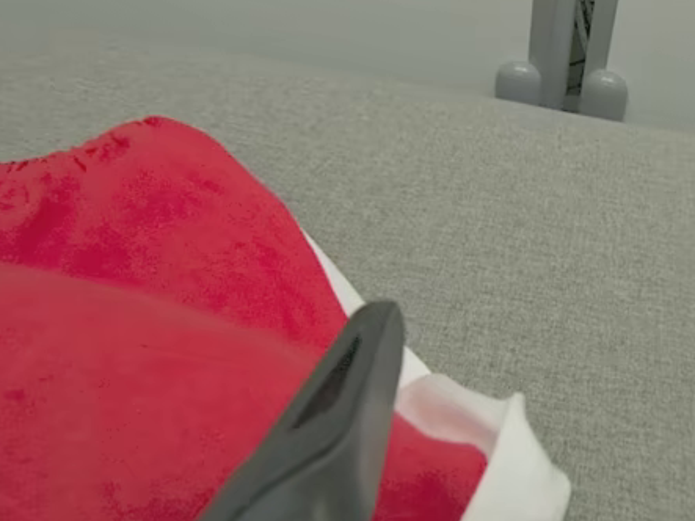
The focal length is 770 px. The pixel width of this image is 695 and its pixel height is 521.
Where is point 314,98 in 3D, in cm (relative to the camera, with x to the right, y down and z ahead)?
(-1.4, -7.3, 36.1)

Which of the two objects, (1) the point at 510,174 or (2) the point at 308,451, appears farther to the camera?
(1) the point at 510,174

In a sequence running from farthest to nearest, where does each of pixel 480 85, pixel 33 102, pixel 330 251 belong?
pixel 480 85
pixel 33 102
pixel 330 251

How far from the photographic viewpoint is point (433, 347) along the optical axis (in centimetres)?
24.1

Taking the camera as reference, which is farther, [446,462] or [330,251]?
[330,251]

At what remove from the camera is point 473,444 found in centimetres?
14.3

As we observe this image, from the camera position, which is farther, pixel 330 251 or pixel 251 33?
pixel 251 33

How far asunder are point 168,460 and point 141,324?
31 mm

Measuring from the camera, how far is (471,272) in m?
0.264

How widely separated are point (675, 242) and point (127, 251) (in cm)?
18.2

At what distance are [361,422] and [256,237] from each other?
156mm

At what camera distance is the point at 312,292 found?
0.236 metres

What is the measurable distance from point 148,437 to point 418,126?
221 millimetres

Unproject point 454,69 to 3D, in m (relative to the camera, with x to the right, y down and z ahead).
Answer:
(0.087, -0.159, 0.646)

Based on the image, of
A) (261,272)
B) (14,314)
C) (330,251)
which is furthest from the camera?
(330,251)

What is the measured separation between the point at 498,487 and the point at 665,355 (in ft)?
0.428

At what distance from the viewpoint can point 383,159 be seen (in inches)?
12.55

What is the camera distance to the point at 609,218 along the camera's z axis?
0.285 meters

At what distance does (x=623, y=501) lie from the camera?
0.199 meters

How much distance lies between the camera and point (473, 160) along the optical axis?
1.050 feet

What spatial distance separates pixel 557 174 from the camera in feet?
1.025

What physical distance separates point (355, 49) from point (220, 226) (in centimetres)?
46.0

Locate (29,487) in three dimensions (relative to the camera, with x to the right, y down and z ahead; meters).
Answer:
(-0.050, 0.037, 0.148)
